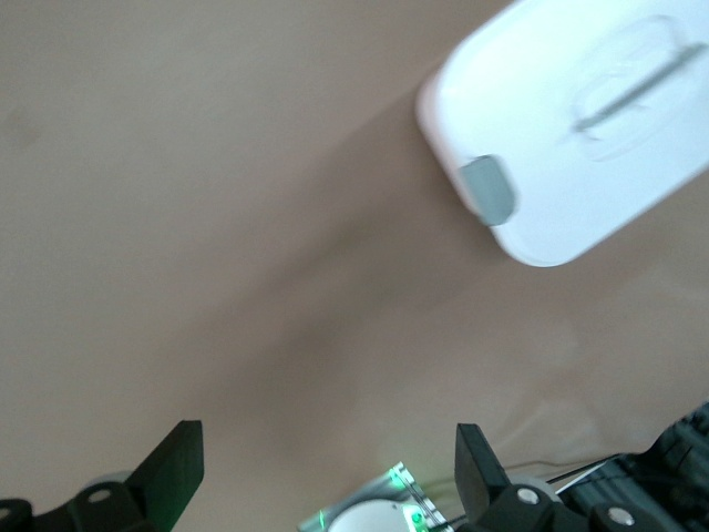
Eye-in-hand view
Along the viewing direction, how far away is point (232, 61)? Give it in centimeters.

43.9 cm

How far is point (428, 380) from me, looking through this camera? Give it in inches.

24.7 in

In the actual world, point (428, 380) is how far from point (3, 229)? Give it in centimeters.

54.6 cm

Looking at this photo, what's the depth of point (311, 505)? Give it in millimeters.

660 mm

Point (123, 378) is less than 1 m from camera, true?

Yep

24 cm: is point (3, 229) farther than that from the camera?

Yep

